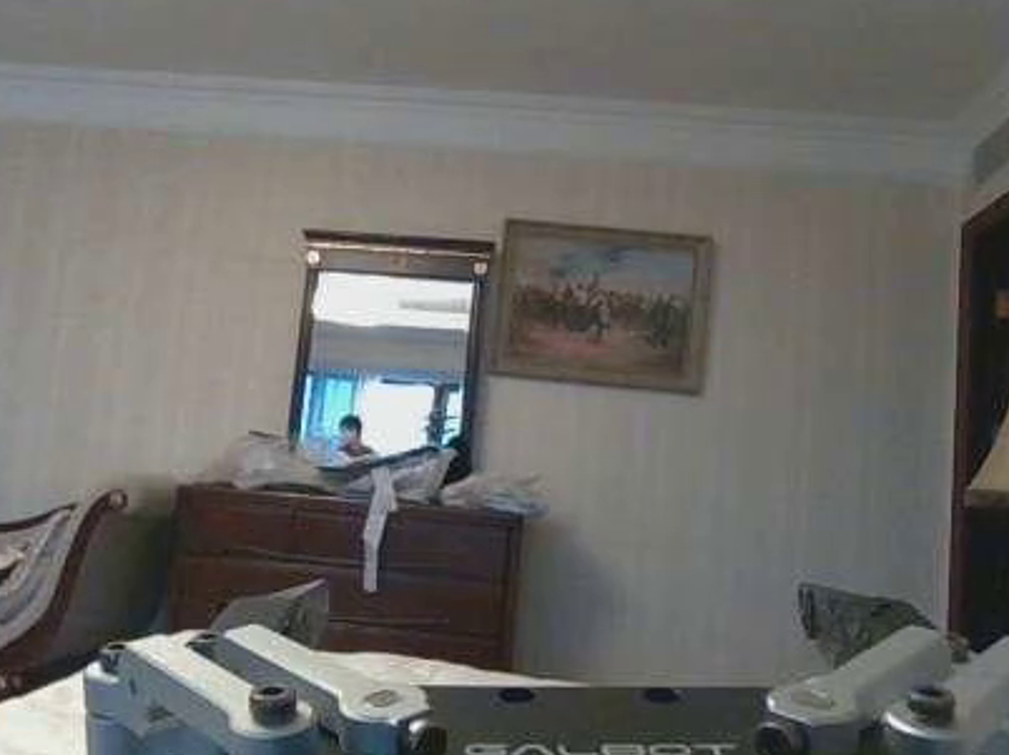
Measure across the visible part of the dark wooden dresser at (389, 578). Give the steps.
True size ~ 116.3 cm
Edges: (173, 555), (515, 592)
Size in the image = sqrt((515 - 173)**2 + (592 - 555)**2) = 344 px
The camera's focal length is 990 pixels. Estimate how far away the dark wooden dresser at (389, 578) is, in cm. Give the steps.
Depth = focal length * true size / size in the image = 990 * 116.3 / 344 = 334.7 cm
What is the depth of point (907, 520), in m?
3.689
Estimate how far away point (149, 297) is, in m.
3.947
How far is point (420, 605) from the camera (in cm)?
324.3
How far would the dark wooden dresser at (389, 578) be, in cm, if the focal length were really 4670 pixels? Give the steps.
Depth = focal length * true size / size in the image = 4670 * 116.3 / 344 = 1578.8 cm
